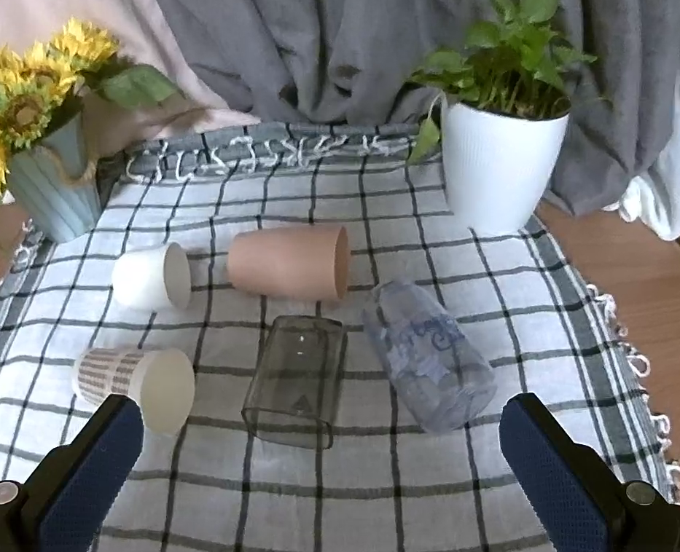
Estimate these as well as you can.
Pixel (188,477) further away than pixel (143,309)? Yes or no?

no

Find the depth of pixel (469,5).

467 mm

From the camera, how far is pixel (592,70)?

428 mm

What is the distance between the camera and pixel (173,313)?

438 mm

